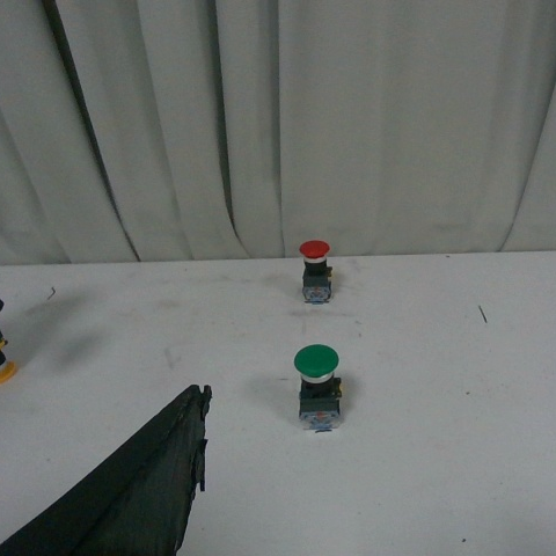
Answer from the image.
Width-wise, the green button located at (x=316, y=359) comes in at 3.5 cm.
